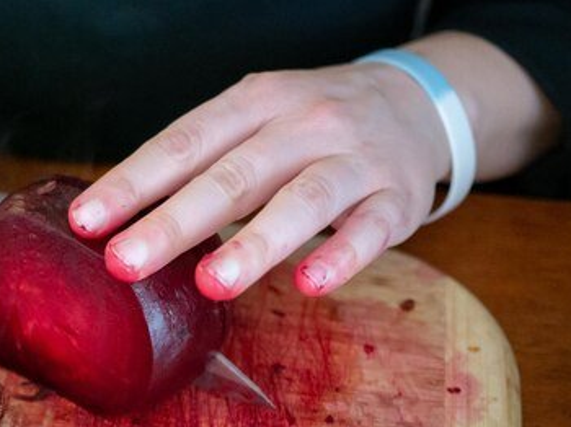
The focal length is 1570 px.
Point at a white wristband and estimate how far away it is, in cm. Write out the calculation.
Location: (447, 118)
Edge pixels: (410, 52), (469, 191)
Apparent span = sqrt((469 - 410)^2 + (191 - 52)^2) = 151 px
Actual span ≈ 5.4 cm
Distance from the camera = focal length * actual span / apparent span = 1570 * 5.4 / 151 = 56.1 cm
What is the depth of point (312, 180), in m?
0.51
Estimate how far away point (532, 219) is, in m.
0.60
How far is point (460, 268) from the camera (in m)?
0.58
